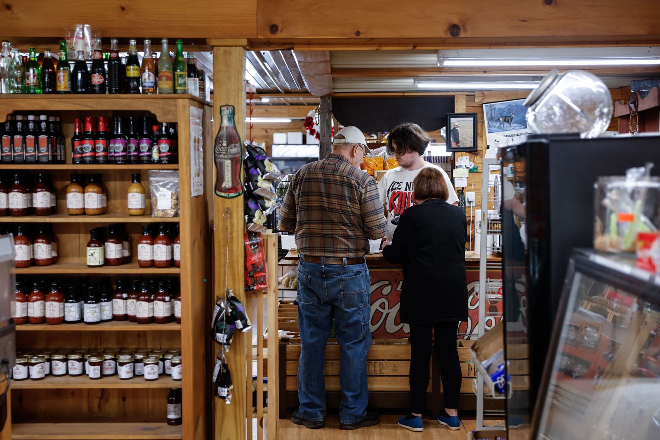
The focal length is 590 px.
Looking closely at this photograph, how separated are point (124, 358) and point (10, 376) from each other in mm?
1184

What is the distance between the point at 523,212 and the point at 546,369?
658 mm

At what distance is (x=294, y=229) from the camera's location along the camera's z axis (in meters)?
3.76

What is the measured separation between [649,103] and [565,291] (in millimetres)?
4542

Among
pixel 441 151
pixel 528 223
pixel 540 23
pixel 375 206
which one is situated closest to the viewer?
pixel 528 223

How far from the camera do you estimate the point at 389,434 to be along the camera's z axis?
376 cm

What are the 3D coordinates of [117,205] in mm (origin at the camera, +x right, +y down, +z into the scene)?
(-1173, -82, 3246)

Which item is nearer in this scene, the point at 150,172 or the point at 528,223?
the point at 528,223

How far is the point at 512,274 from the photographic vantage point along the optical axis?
6.55 feet

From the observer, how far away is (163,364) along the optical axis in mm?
3174

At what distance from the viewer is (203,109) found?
10.6ft

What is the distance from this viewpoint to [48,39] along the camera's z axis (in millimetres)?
3070

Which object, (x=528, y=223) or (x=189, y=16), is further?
(x=189, y=16)

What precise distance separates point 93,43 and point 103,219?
2.89ft

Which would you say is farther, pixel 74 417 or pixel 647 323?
pixel 74 417

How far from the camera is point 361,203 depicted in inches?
139

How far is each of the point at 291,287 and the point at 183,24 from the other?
7.22 feet

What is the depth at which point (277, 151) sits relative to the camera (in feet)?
44.0

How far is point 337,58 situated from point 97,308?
316cm

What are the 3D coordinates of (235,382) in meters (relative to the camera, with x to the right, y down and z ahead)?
(-0.51, 0.89, 3.20)

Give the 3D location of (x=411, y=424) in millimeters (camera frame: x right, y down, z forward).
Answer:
(527, 1332, 3814)

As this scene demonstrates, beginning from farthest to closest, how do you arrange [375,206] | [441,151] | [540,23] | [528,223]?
1. [441,151]
2. [375,206]
3. [540,23]
4. [528,223]

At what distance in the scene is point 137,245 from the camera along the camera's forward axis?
127 inches
